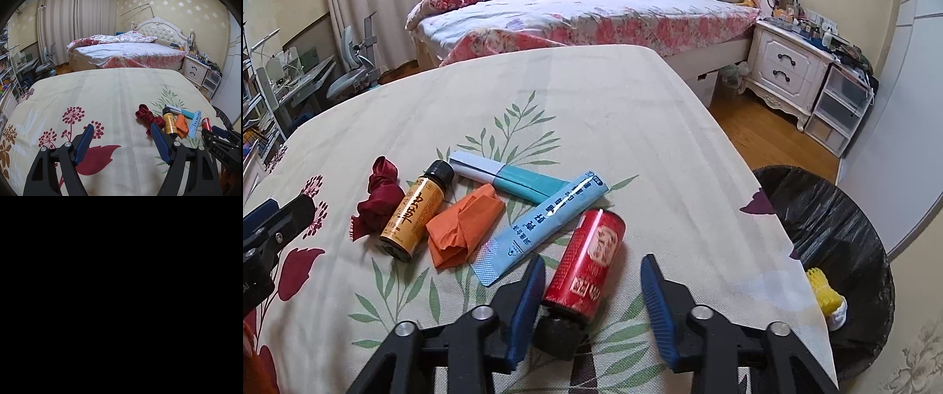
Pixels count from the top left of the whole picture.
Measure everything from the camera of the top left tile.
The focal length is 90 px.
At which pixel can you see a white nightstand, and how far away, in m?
[195, 67], 1.272 m

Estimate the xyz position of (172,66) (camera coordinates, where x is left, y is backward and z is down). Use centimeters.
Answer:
(-77.7, -119.1, -48.1)

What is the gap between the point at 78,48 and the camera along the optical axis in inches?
41.04

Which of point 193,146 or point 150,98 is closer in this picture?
point 193,146

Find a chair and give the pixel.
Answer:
(44,66)

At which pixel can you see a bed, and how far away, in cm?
[128,50], 71.9 cm

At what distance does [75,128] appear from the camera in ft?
0.545

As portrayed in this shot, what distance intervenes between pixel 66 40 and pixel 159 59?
2494 millimetres

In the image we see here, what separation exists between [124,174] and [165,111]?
5.79 inches

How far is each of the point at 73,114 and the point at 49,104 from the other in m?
0.106

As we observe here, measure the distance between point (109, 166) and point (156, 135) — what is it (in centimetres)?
8.9

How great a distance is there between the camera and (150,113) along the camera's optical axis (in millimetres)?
173

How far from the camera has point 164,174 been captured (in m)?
0.099

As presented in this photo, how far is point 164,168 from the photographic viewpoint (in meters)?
0.106

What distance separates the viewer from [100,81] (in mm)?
308

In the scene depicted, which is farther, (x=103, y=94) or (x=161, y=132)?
(x=103, y=94)

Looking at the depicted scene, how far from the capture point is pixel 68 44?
6.623 feet

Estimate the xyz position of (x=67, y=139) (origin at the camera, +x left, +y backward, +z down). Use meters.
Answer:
(0.103, -0.145, 0.079)

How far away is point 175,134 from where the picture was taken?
5.34 inches

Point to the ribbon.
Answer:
(147,117)

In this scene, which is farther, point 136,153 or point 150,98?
point 150,98
